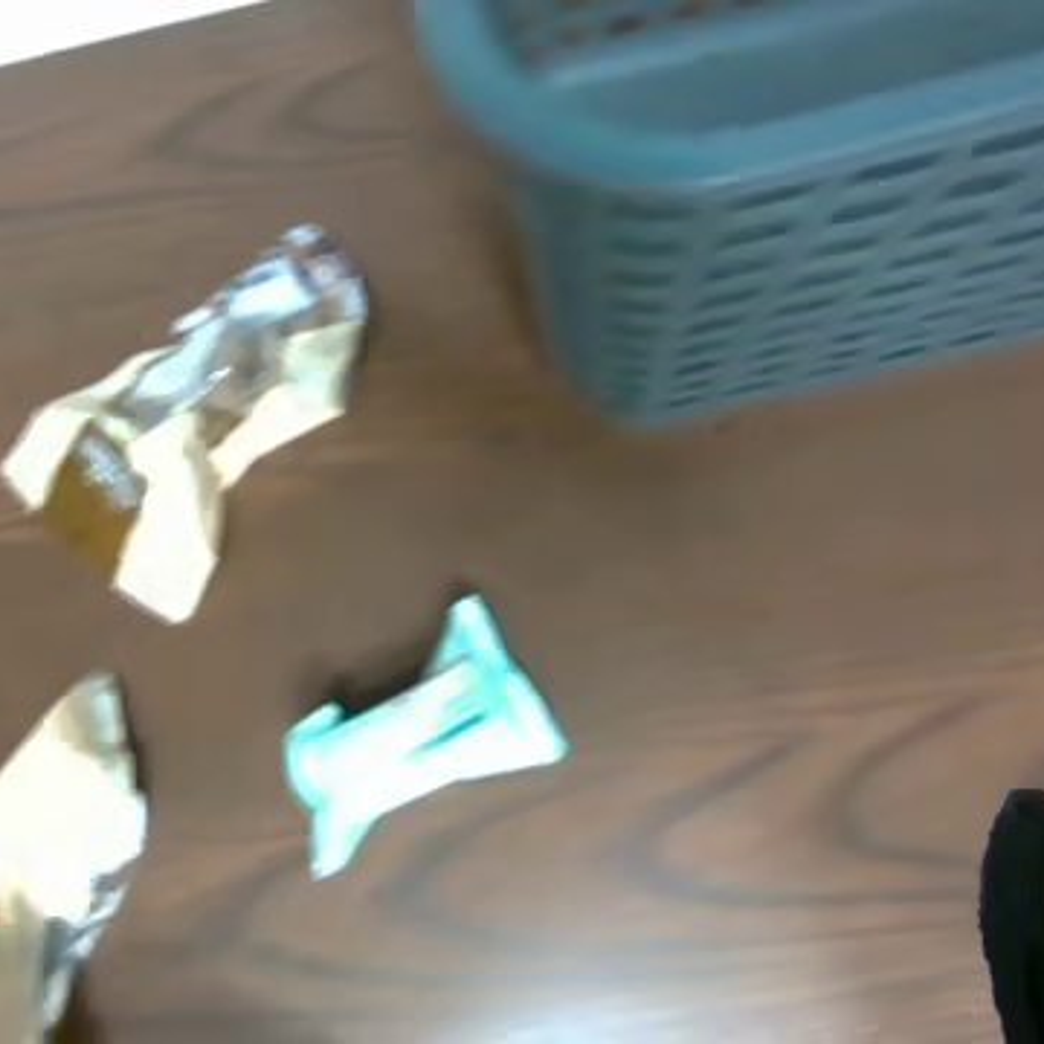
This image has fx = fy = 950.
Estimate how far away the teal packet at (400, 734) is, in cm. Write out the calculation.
Real size ~ 12.2 cm
Opposite edges: (291, 790), (524, 672)
Apparent size = sqrt((524 - 291)**2 + (790 - 672)**2) = 261 px
Depth = focal length * real size / apparent size = 950 * 12.2 / 261 = 44.4 cm
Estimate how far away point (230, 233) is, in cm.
57.2
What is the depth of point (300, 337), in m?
0.484
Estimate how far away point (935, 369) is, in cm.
49.5
